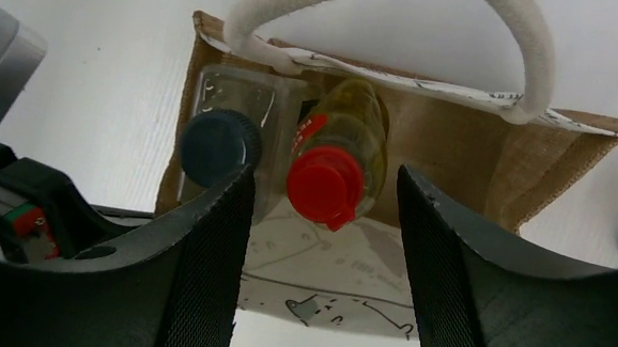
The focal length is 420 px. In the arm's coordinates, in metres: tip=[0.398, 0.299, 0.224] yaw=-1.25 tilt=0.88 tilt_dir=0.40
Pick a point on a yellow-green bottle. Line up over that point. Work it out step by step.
Yellow-green bottle: pixel (336, 179)
Going straight down, the gripper lands at: (324, 169)
Offset right in the picture ≈ 0.004 m
Offset up in the picture ≈ -0.003 m
Picture right, in the arm's axes = (cos(yaw), sin(yaw)) = (cos(-1.25), sin(-1.25)) = (0.315, -0.949)
Picture up, in the arm's axes = (-sin(yaw), cos(yaw)) = (0.949, 0.315)
Move = offset right × picture right + offset up × picture up = 0.004 × (0.315, -0.949) + (-0.003) × (0.949, 0.315) = (-0.002, -0.005) m
Target = tip + move = (0.398, 0.299) + (-0.002, -0.005) = (0.396, 0.294) m
Distance to move = √((-0.002)² + (-0.005)²) = 0.005 m
Lined up already (within 0.02 m)? 0.005 < 0.02, so yes
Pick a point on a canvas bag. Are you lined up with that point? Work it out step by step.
Canvas bag: pixel (309, 275)
Going straight down, the gripper lands at: (324, 169)
Offset right in the picture ≈ -0.018 m
Offset up in the picture ≈ -0.074 m
Picture right, in the arm's axes = (cos(yaw), sin(yaw)) = (cos(-1.25), sin(-1.25)) = (0.315, -0.949)
Picture up, in the arm's axes = (-sin(yaw), cos(yaw)) = (0.949, 0.315)
Move = offset right × picture right + offset up × picture up = -0.018 × (0.315, -0.949) + (-0.074) × (0.949, 0.315) = (-0.076, -0.006) m
Target = tip + move = (0.398, 0.299) + (-0.076, -0.006) = (0.322, 0.293) m
Distance to move = √((-0.076)² + (-0.006)²) = 0.076 m
Lined up (within 0.02 m)? 0.076 ≥ 0.02, so no
